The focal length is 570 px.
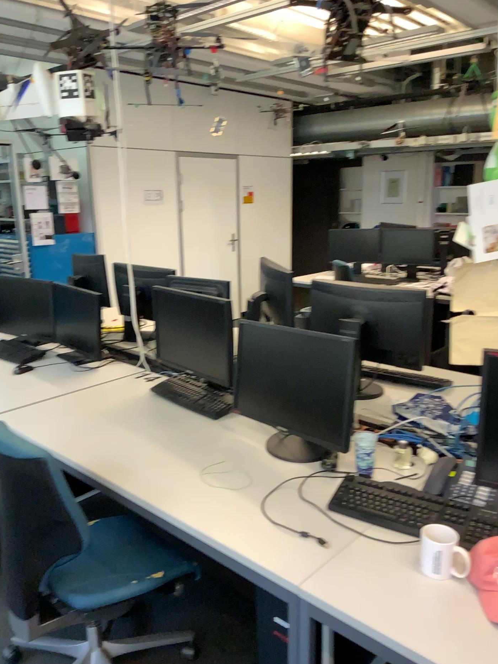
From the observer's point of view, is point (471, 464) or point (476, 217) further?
point (471, 464)

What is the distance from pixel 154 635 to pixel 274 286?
1679 millimetres

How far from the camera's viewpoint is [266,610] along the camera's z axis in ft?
5.22

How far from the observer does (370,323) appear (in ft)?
8.10

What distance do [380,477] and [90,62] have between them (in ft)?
7.01

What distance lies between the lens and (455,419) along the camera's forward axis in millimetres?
2155

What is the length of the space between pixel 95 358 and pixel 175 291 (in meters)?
0.95

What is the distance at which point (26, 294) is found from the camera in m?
3.43

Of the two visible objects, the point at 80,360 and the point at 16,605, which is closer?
the point at 16,605

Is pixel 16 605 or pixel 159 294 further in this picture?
pixel 159 294

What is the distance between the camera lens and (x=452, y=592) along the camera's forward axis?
1.28 m

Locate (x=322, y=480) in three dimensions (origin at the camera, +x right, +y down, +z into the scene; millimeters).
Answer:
(231, 470, 1800)

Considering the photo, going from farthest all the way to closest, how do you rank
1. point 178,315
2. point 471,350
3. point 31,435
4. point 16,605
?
point 178,315
point 31,435
point 16,605
point 471,350

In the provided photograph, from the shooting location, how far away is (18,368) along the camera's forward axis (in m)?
2.93

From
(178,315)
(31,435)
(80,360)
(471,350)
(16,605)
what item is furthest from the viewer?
(80,360)

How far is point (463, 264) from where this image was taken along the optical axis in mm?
1561

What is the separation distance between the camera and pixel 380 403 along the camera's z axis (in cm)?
242

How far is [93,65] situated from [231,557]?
2193 mm

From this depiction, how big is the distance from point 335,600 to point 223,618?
1144mm

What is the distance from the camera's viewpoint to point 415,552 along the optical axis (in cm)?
142

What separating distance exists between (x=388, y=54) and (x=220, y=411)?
4.67 ft

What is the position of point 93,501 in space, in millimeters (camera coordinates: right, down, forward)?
(-734, 800, 2672)

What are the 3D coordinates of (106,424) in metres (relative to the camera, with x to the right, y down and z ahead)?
(-0.56, 0.37, 2.24)
